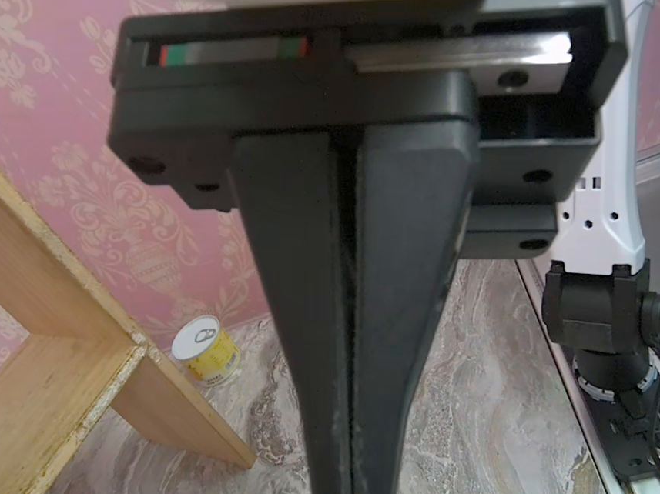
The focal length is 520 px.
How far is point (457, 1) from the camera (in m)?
0.097
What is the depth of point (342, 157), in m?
0.099
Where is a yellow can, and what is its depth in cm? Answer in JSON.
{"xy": [207, 352], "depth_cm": 71.1}
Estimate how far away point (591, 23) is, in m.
0.096
